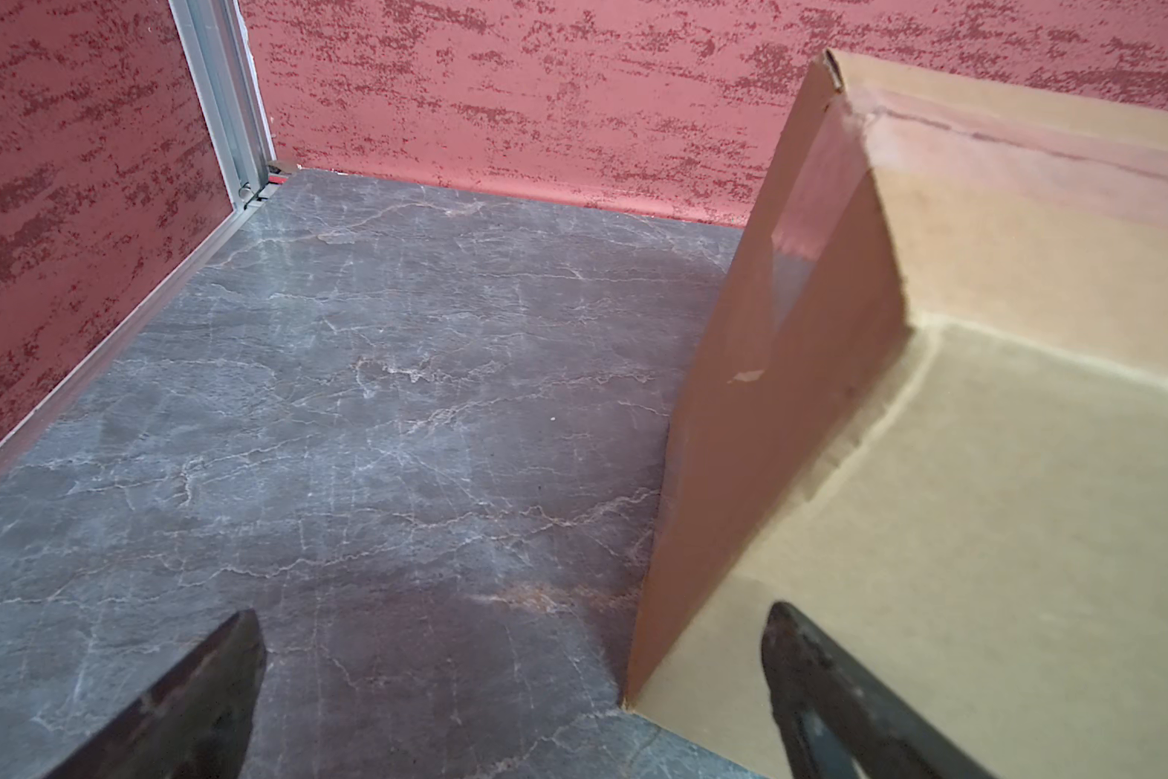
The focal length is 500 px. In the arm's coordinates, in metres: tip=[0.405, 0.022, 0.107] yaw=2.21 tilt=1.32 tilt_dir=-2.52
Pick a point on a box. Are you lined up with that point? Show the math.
Box: at (951, 438)
Spot straight below the gripper: (488, 769)
Error right in the picture ~ 0.058 m
Error up in the picture ~ 0.006 m
Picture right, in the arm's axes = (cos(yaw), sin(yaw)) = (cos(2.21), sin(2.21)) = (-0.597, 0.803)
Picture up, in the arm's axes = (-sin(yaw), cos(yaw)) = (-0.803, -0.597)
Move = error right * picture right + error up * picture up = 0.058 * (-0.597, 0.803) + 0.006 * (-0.803, -0.597) = (-0.039, 0.043) m
Goal = tip + move = (0.405, 0.022) + (-0.039, 0.043) = (0.366, 0.065) m
Length of the move = sqrt((-0.039)**2 + 0.043**2) = 0.058 m
Lined up (within 0.02 m)? 0.058 >= 0.02, so no
